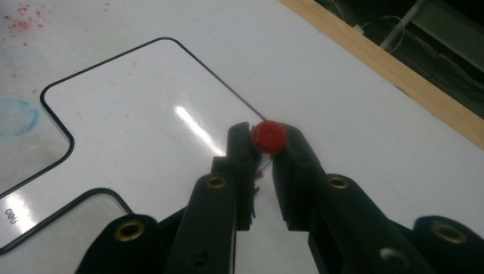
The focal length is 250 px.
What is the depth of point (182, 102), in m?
0.265
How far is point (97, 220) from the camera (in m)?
0.196
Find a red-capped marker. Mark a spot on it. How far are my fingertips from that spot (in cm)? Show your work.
Where the fingertips would meet: pixel (261, 151), depth ≈ 11.2 cm
Red-capped marker: pixel (269, 137), depth ≈ 8.8 cm
Ahead = object depth - fingertip depth = 8.8 - 11.2 = -2.4 cm
Right of the fingertips ≈ 0.1 cm
Down from the fingertips ≈ -0.6 cm
Distance = √(ahead² + right² + down²) = √((-2.4)² + 0.1² + (-0.6)²) = 2.5 cm
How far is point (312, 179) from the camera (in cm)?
7.6
